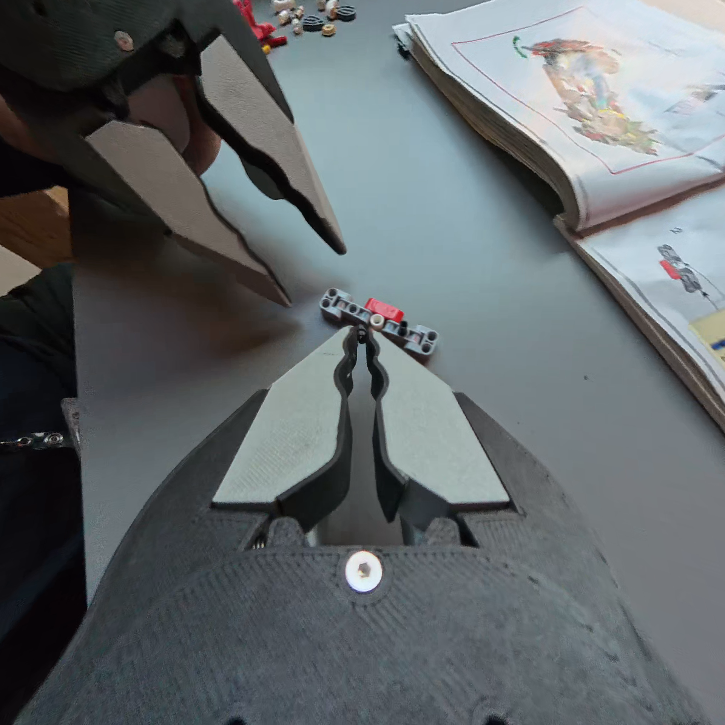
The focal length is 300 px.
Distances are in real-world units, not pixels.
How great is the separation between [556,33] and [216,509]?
413mm

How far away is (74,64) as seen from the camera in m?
0.110

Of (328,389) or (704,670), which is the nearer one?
(328,389)

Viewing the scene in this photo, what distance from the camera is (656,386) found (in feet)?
0.523

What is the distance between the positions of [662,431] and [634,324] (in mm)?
59

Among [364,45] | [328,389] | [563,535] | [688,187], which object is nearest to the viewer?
[563,535]

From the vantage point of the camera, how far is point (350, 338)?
127mm

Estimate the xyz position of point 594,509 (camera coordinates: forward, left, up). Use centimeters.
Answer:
(14.2, -10.8, -6.9)

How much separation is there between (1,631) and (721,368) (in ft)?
1.366

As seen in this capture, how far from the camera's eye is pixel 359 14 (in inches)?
11.83

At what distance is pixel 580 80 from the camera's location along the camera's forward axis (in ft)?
0.752

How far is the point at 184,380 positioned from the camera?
0.178 meters

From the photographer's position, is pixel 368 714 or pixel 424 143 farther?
pixel 424 143

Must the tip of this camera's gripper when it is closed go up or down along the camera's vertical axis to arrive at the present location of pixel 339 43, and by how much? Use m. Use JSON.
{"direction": "up", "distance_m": 0.286}

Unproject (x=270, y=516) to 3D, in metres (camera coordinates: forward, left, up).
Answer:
(0.063, 0.019, -0.032)

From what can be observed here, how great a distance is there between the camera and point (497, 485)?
0.224ft

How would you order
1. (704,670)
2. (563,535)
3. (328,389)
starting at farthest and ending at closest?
(704,670) > (328,389) > (563,535)

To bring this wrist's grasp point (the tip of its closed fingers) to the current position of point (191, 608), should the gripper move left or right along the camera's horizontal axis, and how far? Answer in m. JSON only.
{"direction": "left", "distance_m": 0.025}

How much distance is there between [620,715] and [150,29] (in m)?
0.219

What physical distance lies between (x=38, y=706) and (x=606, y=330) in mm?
233

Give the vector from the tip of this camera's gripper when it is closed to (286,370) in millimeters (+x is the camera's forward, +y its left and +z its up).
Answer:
(24, 44, -19)

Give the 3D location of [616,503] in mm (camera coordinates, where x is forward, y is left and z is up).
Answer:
(142, -119, -66)

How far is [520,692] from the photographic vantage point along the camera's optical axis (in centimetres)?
3.8

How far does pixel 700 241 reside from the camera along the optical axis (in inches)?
7.06

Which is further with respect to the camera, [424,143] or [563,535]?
[424,143]

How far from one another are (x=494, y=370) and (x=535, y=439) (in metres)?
0.040

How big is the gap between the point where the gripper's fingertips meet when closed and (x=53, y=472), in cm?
23.4
